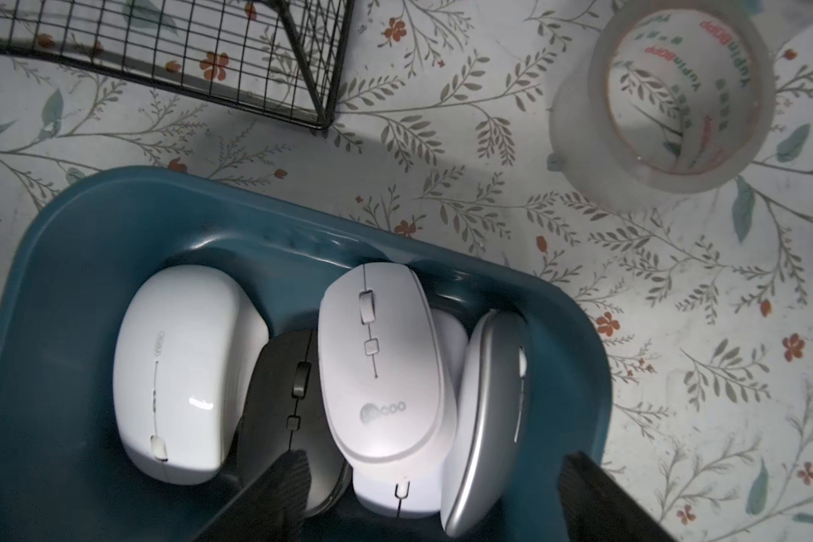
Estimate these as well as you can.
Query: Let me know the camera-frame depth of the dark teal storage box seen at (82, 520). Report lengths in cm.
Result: 14.6 cm.
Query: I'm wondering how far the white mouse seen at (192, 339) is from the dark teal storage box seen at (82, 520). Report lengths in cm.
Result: 8.6 cm.
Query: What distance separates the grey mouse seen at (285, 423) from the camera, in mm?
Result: 164 mm.
